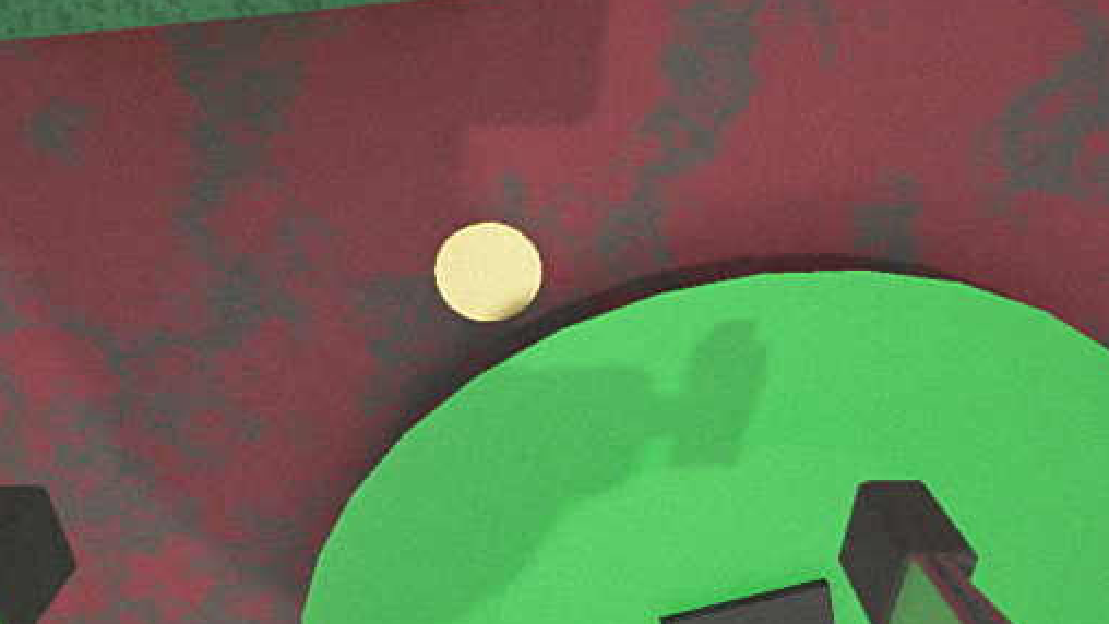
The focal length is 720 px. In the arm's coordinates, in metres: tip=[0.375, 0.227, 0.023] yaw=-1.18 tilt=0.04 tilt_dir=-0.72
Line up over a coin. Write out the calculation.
Coin: pixel (487, 271)
Going straight down, the gripper lands at: (474, 298)
Offset right in the image ≈ 0.004 m
Offset up in the image ≈ 0.006 m
Image right, in the arm's axes = (cos(yaw), sin(yaw)) = (cos(-1.18), sin(-1.18)) = (0.381, -0.925)
Image up, in the arm's axes = (-sin(yaw), cos(yaw)) = (0.925, 0.381)
Move = offset right × image right + offset up × image up = 0.004 × (0.381, -0.925) + 0.006 × (0.925, 0.381) = (0.007, -0.001) m
Goal = tip + move = (0.375, 0.227) + (0.007, -0.001) = (0.382, 0.226) m
Distance to move = √(0.007² + (-0.001)²) = 0.007 m
Already lined up (within 0.02 m)? 0.007 < 0.02, so yes
